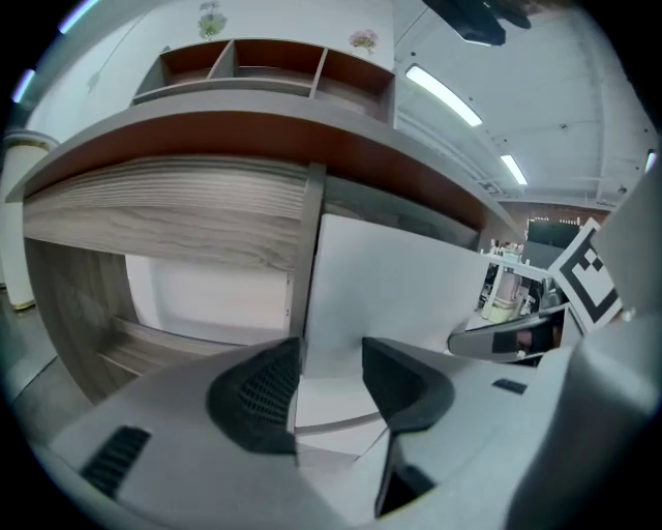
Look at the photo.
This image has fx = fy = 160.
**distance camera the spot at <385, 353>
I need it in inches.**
Around 2.8 in.

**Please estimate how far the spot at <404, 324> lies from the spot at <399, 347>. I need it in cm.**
Around 3.3 cm, point to point.

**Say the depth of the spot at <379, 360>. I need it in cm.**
Estimated at 7.5 cm.

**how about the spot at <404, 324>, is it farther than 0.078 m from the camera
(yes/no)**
Yes.

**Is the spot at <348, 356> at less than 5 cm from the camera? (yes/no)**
No.

